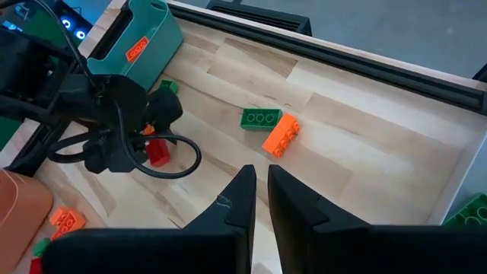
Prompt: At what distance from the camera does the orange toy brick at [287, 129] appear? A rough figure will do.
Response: 37 cm

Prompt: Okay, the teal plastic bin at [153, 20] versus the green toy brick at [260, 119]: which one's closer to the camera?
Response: The green toy brick

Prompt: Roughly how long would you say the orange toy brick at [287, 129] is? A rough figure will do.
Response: 6 cm

